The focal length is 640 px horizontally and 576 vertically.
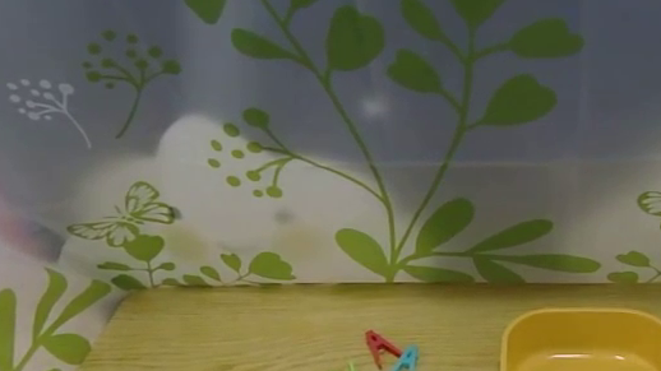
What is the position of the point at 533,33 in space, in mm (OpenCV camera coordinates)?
(155, -128, 487)

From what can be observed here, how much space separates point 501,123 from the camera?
1.779ft

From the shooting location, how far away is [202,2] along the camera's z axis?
55.1 cm

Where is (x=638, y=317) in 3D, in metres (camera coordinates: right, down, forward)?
(0.292, 0.139, 0.570)

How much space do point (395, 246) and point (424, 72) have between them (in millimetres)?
226

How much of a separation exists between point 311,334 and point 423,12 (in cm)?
42.0

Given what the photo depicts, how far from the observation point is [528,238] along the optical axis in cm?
63.3

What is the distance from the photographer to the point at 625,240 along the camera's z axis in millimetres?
603

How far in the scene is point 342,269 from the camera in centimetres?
73.7

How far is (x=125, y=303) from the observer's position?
0.86m

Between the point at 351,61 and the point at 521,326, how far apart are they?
0.32 meters

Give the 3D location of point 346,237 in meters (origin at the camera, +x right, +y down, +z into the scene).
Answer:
(0.018, 0.063, 0.689)

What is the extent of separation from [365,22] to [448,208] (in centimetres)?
21.4

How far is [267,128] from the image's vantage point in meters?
0.62

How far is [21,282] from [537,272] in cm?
53.0

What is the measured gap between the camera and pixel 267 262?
0.76 meters

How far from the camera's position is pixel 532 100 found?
52.0cm
